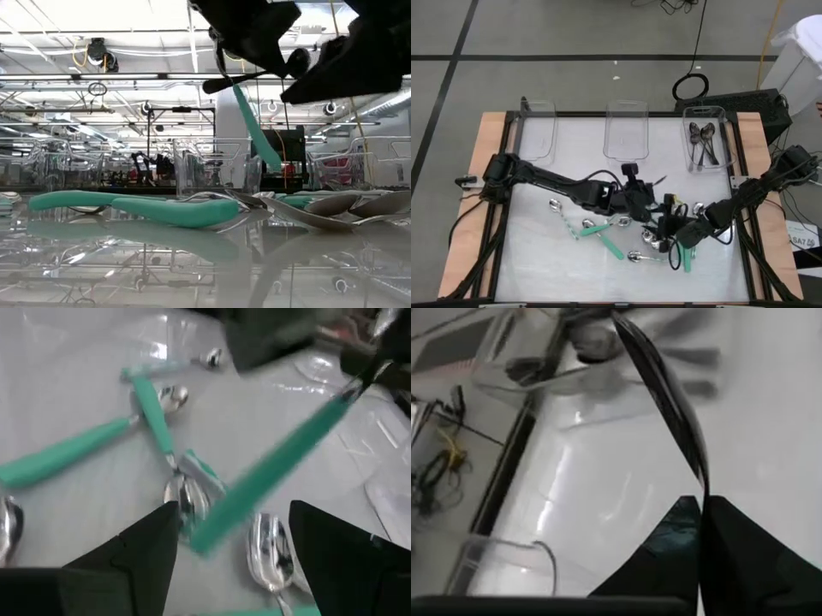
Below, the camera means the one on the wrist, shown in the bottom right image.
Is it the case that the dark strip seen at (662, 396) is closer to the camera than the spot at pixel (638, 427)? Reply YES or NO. YES
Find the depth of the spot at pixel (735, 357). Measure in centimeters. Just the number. 35.8
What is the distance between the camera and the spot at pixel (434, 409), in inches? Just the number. 118.6
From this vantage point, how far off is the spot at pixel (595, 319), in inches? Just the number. 20.9
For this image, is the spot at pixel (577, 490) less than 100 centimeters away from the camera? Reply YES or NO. YES
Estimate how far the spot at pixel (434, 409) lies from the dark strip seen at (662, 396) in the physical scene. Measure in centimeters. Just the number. 320.0
